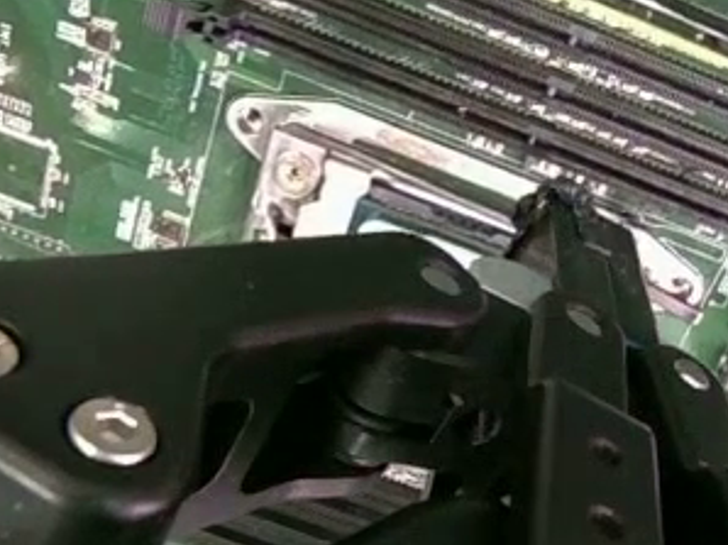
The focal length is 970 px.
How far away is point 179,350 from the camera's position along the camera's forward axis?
85 millimetres

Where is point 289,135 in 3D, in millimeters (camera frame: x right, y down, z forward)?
(-14, -27, 198)

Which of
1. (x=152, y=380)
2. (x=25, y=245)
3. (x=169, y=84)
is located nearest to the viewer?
(x=152, y=380)

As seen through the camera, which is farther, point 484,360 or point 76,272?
point 484,360

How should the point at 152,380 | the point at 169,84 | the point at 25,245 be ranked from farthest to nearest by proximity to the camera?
the point at 25,245 > the point at 169,84 > the point at 152,380

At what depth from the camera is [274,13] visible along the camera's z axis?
0.630 ft

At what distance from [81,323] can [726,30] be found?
0.138m

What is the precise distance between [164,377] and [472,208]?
12.3cm

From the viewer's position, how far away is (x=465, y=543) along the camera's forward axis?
0.270 ft

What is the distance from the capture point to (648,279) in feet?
0.650

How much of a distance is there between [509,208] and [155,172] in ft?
0.247

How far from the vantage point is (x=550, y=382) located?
0.317 ft

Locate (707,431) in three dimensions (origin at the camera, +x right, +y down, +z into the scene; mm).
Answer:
(40, 18, 107)

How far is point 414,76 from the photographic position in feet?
0.618

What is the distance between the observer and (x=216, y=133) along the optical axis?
0.207 metres

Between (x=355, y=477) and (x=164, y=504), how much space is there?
41 millimetres

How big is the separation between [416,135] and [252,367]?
112 mm

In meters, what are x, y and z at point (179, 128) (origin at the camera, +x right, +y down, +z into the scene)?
(-0.037, -0.029, 0.208)

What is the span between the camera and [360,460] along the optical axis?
10.9cm

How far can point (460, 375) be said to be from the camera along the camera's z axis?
10.9 cm

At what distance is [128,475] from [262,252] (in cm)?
3.6

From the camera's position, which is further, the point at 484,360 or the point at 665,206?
the point at 665,206

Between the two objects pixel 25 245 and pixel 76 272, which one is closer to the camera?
pixel 76 272
